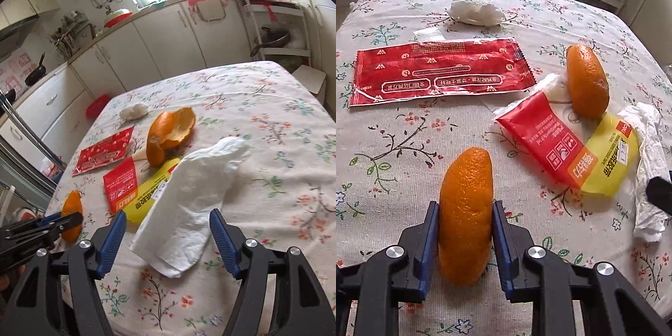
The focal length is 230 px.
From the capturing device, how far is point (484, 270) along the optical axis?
0.121m

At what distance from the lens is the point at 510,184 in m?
0.150

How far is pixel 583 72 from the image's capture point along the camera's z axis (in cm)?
18.2

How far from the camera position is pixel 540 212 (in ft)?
0.480

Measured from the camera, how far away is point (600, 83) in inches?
6.94

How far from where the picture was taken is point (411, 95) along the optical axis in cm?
15.7

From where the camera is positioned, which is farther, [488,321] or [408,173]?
[408,173]

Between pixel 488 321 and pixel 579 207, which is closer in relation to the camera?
pixel 488 321

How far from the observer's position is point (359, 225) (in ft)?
0.359

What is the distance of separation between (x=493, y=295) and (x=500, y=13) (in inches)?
10.77

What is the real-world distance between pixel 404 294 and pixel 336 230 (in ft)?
0.242

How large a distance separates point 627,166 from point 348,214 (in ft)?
0.667

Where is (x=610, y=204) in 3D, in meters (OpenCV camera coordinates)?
(0.084, 0.029, 0.165)

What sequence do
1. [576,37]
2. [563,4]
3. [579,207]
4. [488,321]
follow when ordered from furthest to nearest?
[563,4] → [576,37] → [579,207] → [488,321]

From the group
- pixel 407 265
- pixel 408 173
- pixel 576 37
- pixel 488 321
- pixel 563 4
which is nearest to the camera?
pixel 407 265

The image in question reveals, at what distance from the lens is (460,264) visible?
10.3 centimetres

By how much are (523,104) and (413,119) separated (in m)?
0.083

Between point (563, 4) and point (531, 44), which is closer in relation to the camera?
point (531, 44)

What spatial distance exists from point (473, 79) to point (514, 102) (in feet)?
0.124

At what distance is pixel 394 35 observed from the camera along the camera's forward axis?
0.184 metres

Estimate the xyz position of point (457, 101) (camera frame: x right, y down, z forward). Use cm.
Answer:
(-3.5, -5.1, 16.9)

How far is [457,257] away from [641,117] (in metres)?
0.217

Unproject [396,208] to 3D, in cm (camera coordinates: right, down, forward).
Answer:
(-6.1, 2.4, 12.1)
